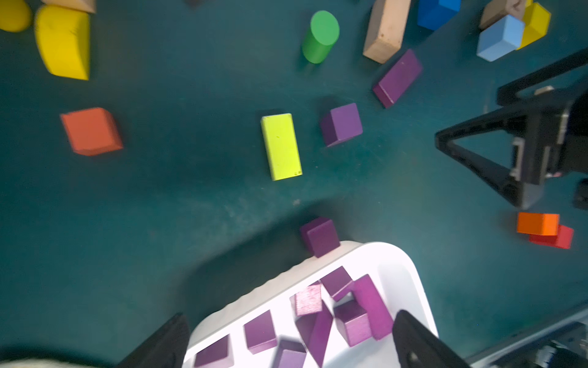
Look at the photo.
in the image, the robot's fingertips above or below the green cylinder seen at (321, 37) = below
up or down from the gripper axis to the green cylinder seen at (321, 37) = up
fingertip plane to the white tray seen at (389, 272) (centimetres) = 10.6
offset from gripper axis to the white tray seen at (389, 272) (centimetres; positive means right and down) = (10.9, 8.2)
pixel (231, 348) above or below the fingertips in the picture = below
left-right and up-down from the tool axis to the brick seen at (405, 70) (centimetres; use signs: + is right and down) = (13.3, -10.4)
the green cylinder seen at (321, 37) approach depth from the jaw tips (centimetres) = 17.7
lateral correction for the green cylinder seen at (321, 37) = right
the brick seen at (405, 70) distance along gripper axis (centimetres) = 21.3
